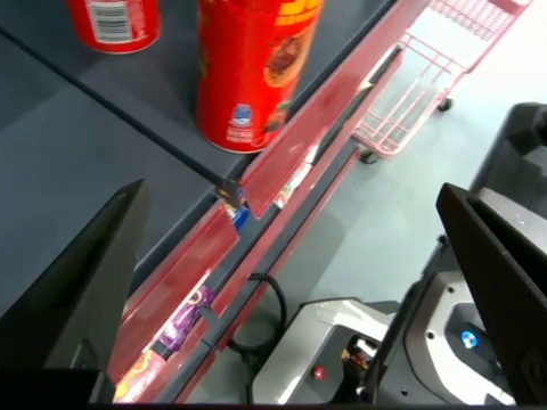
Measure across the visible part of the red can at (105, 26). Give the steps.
True span ≈ 6.1 cm
Edges: (74, 26), (160, 26)
Span in pixels = 160 − 74 = 86 px
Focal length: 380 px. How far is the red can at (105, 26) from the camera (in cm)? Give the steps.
Distance = focal length × true span ÷ span in pixels = 380 × 6.1 ÷ 86 = 27.0 cm
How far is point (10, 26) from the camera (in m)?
0.280
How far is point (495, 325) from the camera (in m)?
0.099
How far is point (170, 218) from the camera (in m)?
0.232
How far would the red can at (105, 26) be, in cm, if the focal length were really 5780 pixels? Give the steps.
Distance = focal length × true span ÷ span in pixels = 5780 × 6.1 ÷ 86 = 410.0 cm
